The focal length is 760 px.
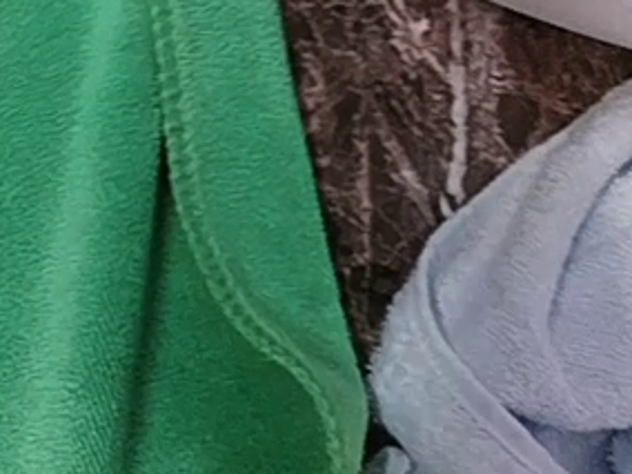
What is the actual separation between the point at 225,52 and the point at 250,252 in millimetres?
46

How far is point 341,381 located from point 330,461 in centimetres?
2.0

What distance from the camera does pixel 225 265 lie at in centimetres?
16.8

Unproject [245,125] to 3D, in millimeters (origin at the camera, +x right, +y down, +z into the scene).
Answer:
(-16, -25, 171)

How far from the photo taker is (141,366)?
16.6 centimetres

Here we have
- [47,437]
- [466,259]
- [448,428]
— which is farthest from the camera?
[466,259]

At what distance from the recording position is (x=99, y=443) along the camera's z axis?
158 mm

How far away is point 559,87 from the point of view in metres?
0.219

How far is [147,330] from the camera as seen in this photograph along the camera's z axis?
16.7cm

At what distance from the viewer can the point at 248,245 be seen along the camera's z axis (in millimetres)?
172

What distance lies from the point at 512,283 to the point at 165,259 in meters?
0.083

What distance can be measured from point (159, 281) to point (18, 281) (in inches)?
1.23

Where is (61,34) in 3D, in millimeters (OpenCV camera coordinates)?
(-56, -45, 159)

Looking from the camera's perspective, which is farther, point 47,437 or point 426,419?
point 426,419

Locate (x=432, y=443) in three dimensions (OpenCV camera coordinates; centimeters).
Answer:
(2.8, 4.9, 17.7)

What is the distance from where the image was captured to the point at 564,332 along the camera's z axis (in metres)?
0.195

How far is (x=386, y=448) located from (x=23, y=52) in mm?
131

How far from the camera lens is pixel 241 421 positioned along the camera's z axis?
176mm

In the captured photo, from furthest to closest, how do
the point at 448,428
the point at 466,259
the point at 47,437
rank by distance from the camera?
the point at 466,259
the point at 448,428
the point at 47,437

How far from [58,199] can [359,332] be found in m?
0.082

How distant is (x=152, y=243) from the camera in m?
0.167

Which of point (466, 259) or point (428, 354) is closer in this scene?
point (428, 354)
